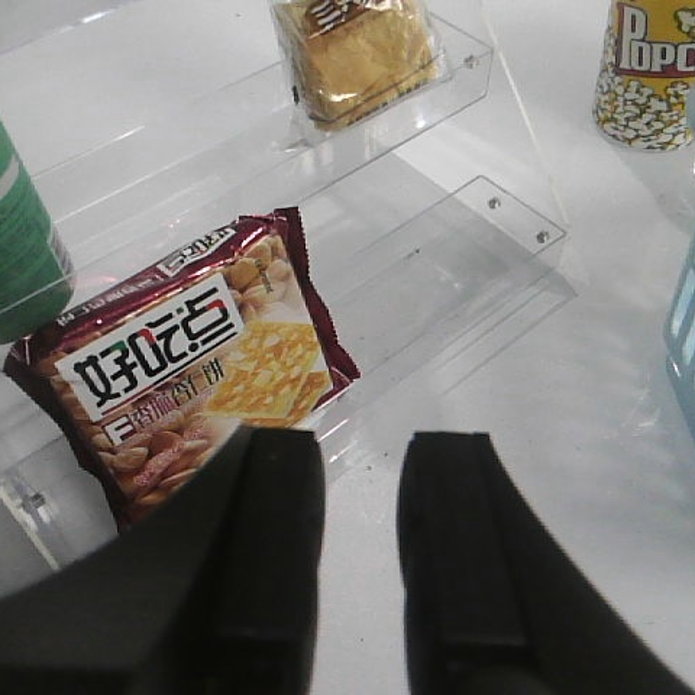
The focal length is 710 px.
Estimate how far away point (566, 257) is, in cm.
49.1
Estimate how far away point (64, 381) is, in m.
0.299
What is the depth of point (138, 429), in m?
0.327
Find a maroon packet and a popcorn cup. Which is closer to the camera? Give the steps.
Maroon packet: pixel (212, 340), depth ~ 33.3 cm
Popcorn cup: pixel (659, 42), depth ~ 48.3 cm
Comparison: 33.3 < 48.3
Closer to the camera: maroon packet
